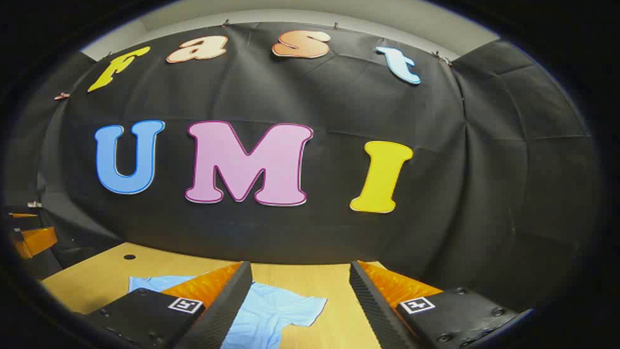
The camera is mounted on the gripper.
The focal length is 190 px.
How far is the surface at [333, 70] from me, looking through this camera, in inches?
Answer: 20.3 inches
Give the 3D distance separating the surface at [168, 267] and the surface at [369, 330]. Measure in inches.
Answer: 28.9 inches
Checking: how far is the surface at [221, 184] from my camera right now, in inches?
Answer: 20.9 inches
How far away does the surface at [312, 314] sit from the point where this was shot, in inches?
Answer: 14.9 inches
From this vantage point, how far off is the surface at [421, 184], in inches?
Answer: 26.1 inches
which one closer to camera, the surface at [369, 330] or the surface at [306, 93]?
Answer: The surface at [369, 330]
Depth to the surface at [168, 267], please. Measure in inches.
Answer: 18.9 inches
